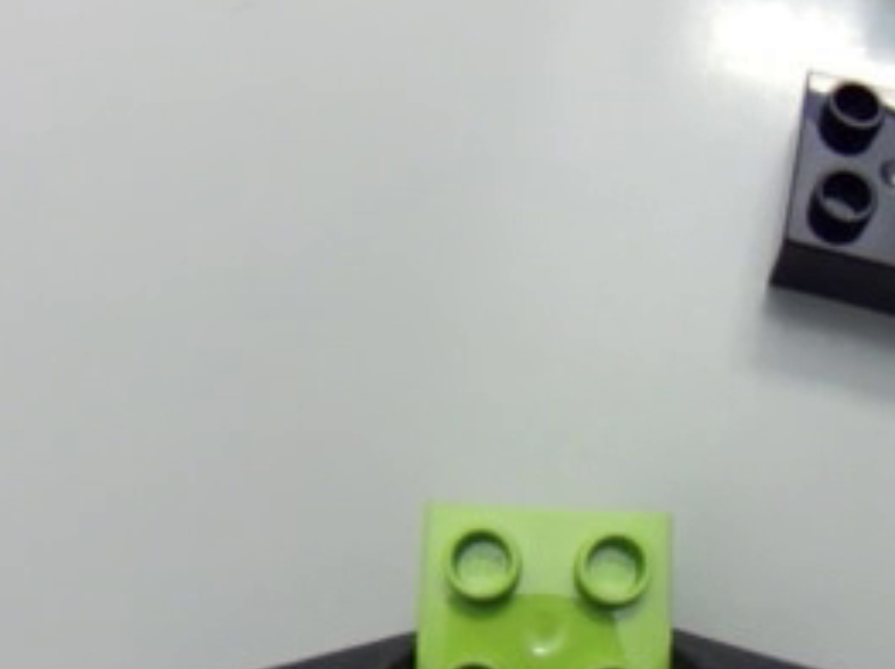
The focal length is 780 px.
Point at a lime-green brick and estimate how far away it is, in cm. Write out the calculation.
Pixel: (544, 581)
Edge pixels: (417, 627), (666, 638)
Apparent size = √((666 - 417)² + (638 - 627)²) = 249 px
Physical size ≈ 3.0 cm
Distance from the camera = focal length × physical size / apparent size = 780 × 3.0 / 249 = 9.4 cm
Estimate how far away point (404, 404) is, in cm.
13.0
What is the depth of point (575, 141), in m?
0.132
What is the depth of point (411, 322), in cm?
13.2
